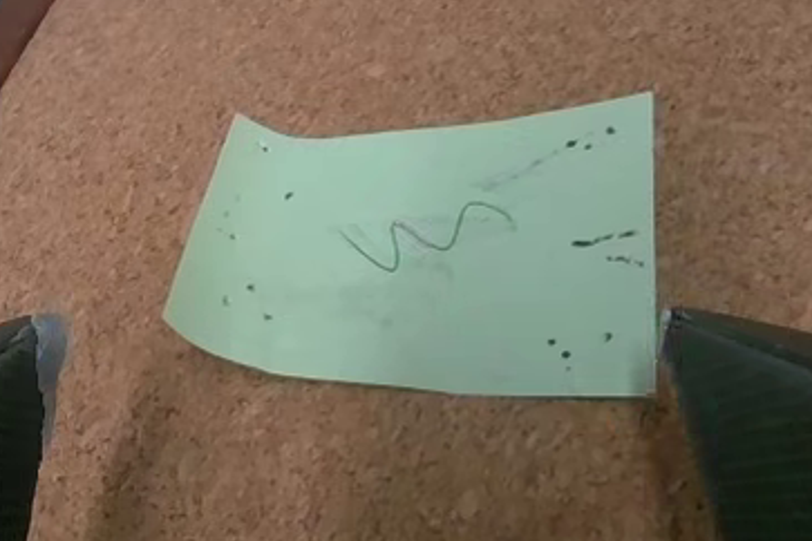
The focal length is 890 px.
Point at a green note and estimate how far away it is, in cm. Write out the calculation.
Position in the image: (475, 255)
Edge pixels: (185, 254), (652, 245)
Apparent size = sqrt((652 - 185)^2 + (254 - 245)^2) = 467 px
Physical size ≈ 7.8 cm
Depth = focal length * physical size / apparent size = 890 * 7.8 / 467 = 14.9 cm
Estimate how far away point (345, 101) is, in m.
0.17
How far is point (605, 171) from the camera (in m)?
0.14
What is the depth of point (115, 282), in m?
0.17
